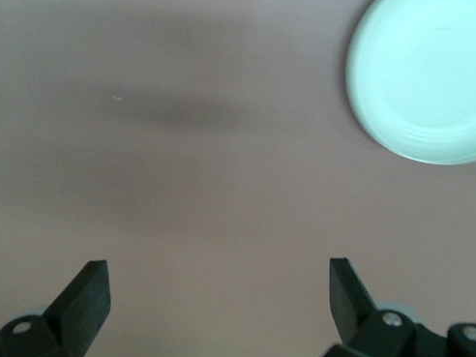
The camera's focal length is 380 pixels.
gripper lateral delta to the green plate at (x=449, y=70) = right: 24.8 cm
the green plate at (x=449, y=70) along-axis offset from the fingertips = 27.2 cm
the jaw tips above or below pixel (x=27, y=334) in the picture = above
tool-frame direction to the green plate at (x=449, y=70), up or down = up
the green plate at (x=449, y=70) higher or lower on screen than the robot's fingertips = higher
